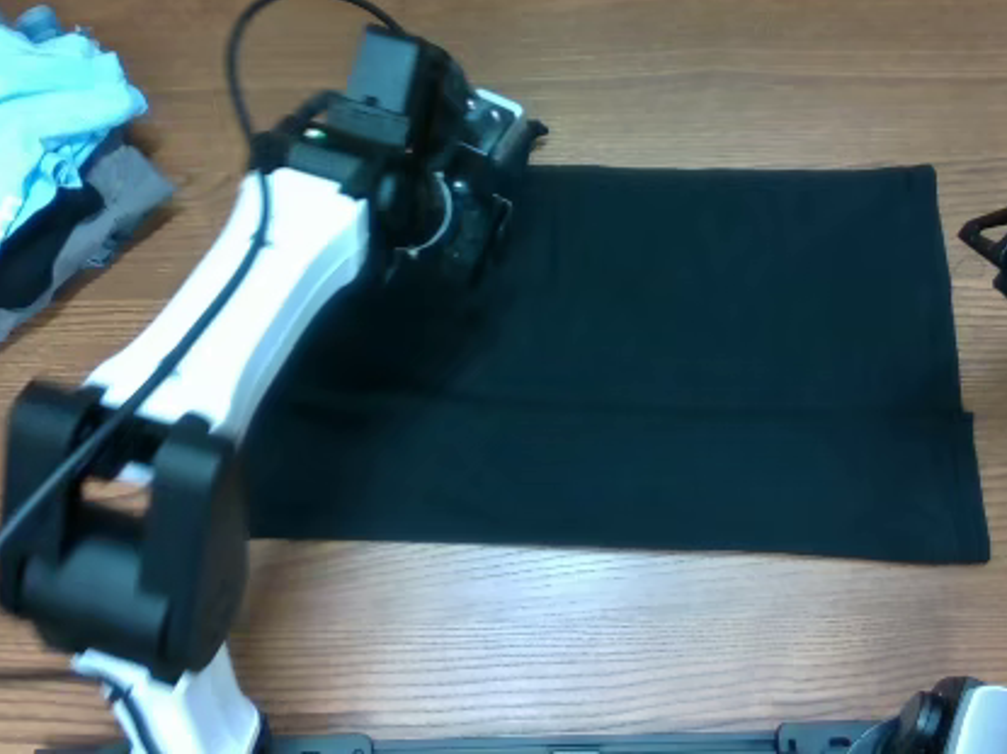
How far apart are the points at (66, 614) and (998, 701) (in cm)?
51.4
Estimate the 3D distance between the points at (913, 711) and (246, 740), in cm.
42.5
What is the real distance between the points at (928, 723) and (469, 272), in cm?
41.6
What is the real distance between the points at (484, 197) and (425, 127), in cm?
8.7
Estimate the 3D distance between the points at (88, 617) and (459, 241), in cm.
37.6
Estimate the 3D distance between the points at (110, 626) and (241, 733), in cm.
23.1
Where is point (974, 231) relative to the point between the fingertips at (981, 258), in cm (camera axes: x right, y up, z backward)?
-1.6, 1.7, 2.5
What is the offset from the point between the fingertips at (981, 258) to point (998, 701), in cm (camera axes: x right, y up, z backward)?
-5.6, -26.8, 15.9
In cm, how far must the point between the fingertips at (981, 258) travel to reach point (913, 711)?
32.2
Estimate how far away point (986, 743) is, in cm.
63.9
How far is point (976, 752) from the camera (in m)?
0.645
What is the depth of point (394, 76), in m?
0.656
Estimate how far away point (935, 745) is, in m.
0.697
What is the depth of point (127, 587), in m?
0.468
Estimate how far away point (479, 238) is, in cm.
76.1
